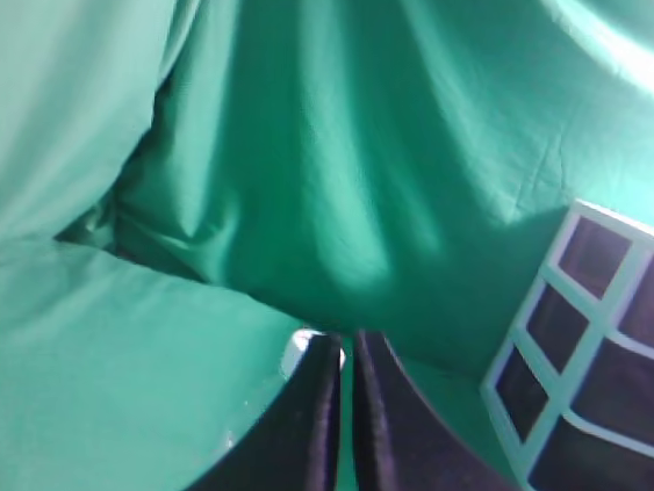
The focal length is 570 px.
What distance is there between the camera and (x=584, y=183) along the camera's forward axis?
71.3cm

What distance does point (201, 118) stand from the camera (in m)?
0.692

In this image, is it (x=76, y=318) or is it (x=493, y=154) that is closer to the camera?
(x=76, y=318)

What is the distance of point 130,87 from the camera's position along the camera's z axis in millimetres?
624

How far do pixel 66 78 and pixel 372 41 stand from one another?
1.091ft

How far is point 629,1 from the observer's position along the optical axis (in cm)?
62.7

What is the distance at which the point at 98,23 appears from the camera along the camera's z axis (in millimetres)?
552

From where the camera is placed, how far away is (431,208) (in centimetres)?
71.9

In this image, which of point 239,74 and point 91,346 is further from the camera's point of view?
point 239,74

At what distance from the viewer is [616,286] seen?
1.826ft

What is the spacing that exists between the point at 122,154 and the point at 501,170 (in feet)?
1.499

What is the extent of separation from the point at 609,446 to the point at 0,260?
663 millimetres

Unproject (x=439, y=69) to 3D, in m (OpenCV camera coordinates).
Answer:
(0.131, -0.206, 0.658)

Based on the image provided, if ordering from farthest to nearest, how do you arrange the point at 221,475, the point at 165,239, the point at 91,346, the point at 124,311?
the point at 165,239 > the point at 124,311 > the point at 91,346 > the point at 221,475

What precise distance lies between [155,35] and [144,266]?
0.317m

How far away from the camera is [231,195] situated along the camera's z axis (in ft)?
2.418

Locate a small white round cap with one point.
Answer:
(302, 347)

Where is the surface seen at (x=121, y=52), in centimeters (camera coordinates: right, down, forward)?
(-21.0, -19.7, 58.6)
